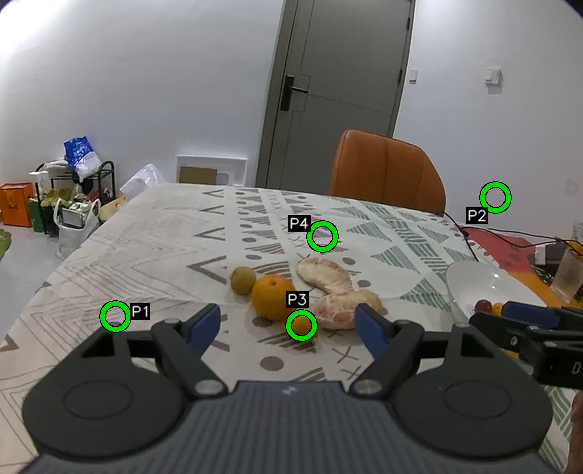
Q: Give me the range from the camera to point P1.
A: 19.2 cm
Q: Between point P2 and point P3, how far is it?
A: 111.7 cm
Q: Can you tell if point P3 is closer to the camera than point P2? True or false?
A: true
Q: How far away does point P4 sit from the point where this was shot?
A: 39.4 cm
